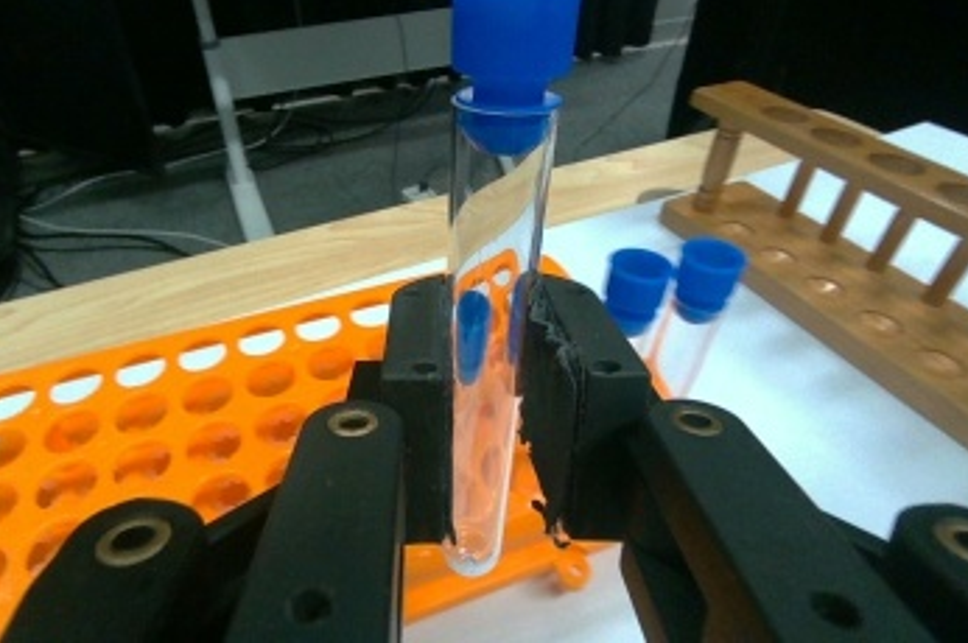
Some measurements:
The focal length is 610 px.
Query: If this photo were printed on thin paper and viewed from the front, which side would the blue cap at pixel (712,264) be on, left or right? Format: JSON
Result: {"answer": "right"}
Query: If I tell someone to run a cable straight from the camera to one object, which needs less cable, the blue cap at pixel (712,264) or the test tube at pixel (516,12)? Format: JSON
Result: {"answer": "the test tube"}
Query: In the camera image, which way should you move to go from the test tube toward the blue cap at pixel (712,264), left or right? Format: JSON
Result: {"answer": "right"}
